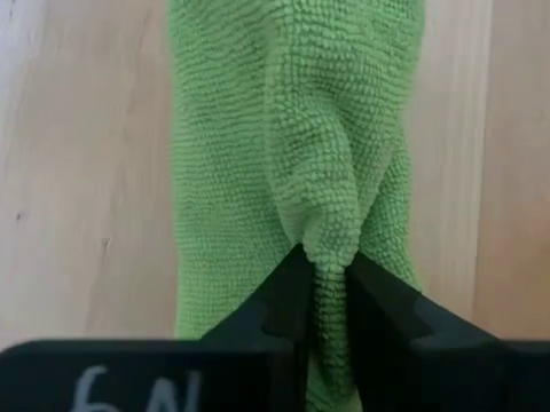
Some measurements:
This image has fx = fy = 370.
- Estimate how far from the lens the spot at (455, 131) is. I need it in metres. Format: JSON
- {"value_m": 0.120}
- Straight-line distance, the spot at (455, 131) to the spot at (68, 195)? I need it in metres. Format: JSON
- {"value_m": 0.135}
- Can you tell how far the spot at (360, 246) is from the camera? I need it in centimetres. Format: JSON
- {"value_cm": 10.0}
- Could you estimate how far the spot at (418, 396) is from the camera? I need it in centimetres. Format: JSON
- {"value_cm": 6.1}
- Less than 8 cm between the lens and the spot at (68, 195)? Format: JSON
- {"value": false}
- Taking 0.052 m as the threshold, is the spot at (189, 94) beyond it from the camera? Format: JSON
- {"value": true}
